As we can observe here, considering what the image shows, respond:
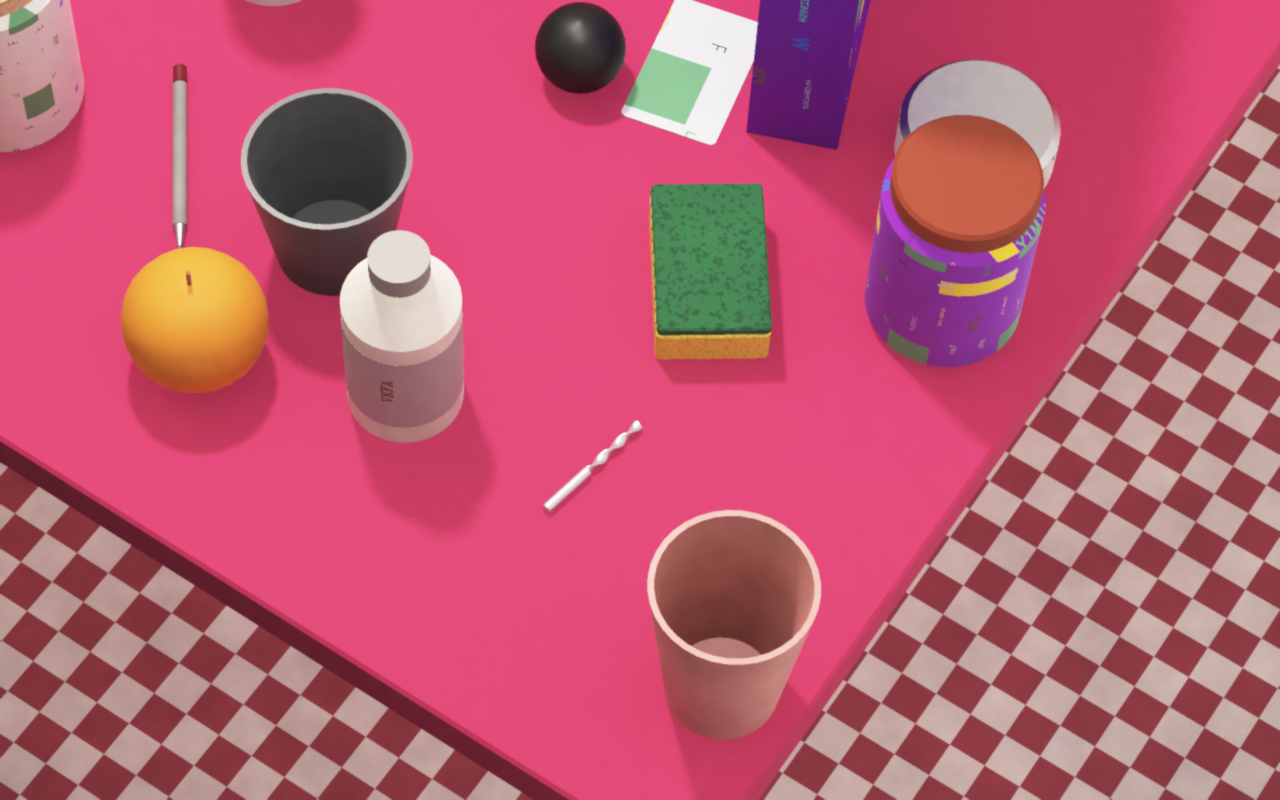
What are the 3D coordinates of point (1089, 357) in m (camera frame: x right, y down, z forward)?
(0.355, -0.034, 2.687)

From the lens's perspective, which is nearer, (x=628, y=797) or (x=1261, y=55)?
(x=628, y=797)

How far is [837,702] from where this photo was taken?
2526mm

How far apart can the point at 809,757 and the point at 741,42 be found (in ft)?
2.620

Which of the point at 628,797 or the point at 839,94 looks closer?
the point at 628,797

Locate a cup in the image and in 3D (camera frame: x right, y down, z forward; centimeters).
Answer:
(326, 181), at (-16.3, -11.4, 177.5)

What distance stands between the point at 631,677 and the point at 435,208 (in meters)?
0.291

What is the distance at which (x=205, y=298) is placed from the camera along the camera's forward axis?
66.11 inches

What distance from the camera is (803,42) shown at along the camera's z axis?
1.744 meters

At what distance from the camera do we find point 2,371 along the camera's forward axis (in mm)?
1731

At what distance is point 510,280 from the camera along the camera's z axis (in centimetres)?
177.0

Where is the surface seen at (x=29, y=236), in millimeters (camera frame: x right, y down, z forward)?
(-318, -85, 1773)

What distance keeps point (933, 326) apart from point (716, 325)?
109 mm

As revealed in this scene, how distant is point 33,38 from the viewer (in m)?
1.723

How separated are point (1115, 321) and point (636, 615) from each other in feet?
3.649

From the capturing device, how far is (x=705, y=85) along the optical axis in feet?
6.024

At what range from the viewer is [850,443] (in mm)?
1727
